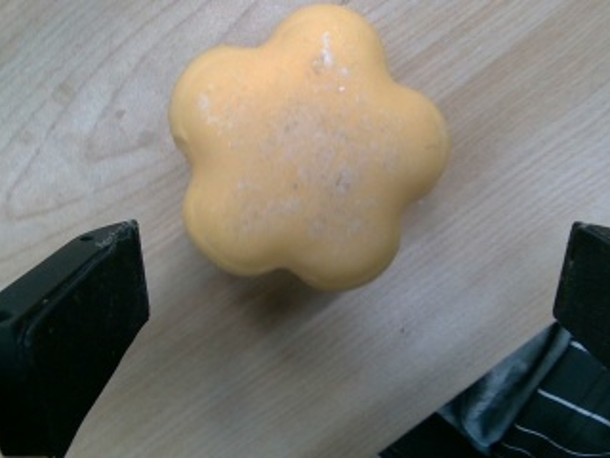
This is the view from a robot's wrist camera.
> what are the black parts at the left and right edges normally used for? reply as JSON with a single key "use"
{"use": "gripping and holding objects"}
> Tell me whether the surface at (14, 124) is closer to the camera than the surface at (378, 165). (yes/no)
No.
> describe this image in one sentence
A yellow-orange flower-shaped object with whitish scuffs on top sits on a light wood-grain surface, with black gripper jaws at both sides and some dark fabric in the bottom right corner.
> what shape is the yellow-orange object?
Five-petaled flower
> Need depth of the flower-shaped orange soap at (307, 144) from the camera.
9 centimetres.
